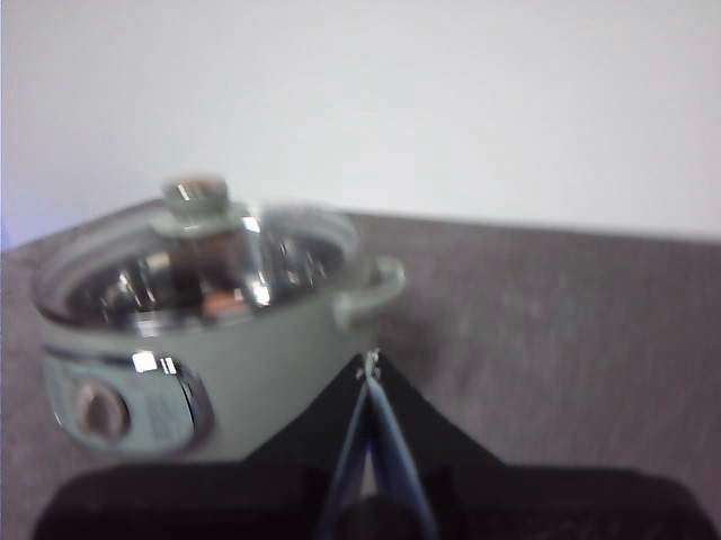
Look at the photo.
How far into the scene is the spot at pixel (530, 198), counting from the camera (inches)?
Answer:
31.3 inches.
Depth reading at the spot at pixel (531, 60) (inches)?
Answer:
28.0 inches.
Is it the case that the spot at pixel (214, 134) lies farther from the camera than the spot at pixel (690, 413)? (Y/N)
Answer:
Y.
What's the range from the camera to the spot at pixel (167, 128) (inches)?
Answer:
40.4 inches.
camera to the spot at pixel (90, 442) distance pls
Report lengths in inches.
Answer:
12.3 inches.
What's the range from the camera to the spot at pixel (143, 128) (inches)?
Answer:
41.2 inches.
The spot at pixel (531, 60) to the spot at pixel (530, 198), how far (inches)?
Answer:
7.9 inches.
